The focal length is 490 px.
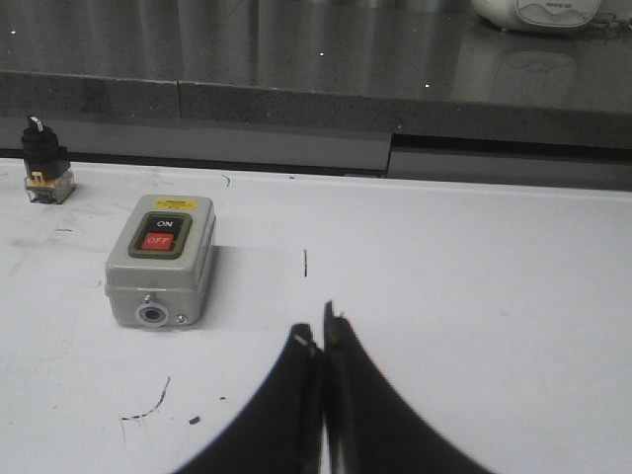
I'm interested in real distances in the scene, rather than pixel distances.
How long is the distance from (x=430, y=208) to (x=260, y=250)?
18.8 cm

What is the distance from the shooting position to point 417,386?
1.002ft

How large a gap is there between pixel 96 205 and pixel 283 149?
19.9 cm

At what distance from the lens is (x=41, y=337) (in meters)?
0.32

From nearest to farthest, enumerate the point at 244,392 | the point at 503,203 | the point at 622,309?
1. the point at 244,392
2. the point at 622,309
3. the point at 503,203

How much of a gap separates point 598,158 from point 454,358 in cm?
36.0

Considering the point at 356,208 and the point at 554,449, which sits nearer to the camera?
the point at 554,449

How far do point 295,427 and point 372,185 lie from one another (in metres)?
0.47

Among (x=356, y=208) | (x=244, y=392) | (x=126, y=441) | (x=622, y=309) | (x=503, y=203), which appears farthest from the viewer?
(x=503, y=203)

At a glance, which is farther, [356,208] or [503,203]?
[503,203]

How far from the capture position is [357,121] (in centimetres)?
50.4

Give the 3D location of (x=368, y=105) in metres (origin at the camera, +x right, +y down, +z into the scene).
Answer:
(0.057, -0.122, 0.494)

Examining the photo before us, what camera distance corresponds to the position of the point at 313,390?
82 millimetres

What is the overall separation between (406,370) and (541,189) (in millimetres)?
341

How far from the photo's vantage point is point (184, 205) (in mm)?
368

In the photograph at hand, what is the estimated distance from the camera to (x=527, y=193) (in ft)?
1.78

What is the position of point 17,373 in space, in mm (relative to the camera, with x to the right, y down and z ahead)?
(-175, 88, 290)

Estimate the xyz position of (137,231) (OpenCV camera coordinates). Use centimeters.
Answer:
(-11.8, 0.4, 32.9)

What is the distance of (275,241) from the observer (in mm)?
428

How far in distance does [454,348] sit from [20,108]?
1.516 ft

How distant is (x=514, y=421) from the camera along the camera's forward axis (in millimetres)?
290

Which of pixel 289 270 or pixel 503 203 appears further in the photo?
pixel 503 203

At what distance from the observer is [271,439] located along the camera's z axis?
67mm
